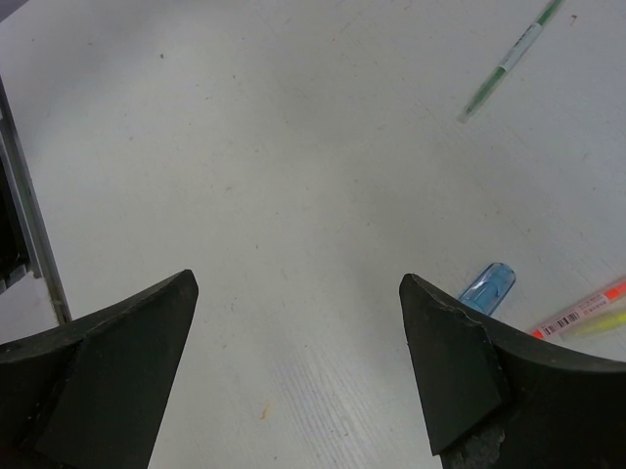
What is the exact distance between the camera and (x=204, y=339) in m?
0.332

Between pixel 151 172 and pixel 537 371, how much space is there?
0.404 m

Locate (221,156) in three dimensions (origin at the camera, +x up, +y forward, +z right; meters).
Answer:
(0.082, 0.376, -0.090)

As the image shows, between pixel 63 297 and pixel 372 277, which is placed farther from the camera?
pixel 63 297

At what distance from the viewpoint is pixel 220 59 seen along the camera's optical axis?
1.345 feet

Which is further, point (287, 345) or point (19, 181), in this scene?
point (19, 181)

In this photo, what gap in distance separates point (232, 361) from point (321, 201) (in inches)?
6.09

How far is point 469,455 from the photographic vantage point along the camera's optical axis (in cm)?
8.7

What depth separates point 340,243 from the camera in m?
0.320

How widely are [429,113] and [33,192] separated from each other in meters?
0.440

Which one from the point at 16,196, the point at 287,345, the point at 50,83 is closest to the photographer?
the point at 287,345

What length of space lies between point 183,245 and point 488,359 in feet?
1.074

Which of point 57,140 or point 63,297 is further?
point 57,140

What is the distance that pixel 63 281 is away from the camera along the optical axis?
15.43 inches

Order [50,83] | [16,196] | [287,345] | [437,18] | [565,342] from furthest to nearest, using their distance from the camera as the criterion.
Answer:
[50,83] → [16,196] → [437,18] → [287,345] → [565,342]

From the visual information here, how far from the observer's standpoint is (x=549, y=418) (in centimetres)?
5.8

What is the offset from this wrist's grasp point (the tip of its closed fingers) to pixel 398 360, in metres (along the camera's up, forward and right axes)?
(-0.073, 0.135, 0.070)

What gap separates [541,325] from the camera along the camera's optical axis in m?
0.263

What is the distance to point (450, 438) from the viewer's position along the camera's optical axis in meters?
0.098

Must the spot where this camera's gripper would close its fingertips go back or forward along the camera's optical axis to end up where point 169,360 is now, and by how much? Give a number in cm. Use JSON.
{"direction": "back", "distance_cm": 2.6}

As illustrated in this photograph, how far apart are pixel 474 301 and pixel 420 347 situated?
0.164m

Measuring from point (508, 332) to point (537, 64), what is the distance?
0.311m

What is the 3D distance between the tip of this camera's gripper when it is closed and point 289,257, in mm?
181

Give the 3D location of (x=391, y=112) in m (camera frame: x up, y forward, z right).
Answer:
(0.113, 0.338, 0.069)

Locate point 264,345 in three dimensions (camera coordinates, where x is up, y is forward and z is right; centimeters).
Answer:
(-8.7, 31.6, -4.0)

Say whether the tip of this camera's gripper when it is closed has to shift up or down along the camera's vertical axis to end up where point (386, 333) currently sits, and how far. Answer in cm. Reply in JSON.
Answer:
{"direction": "down", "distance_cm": 5.5}

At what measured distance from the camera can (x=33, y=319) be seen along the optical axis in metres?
0.386
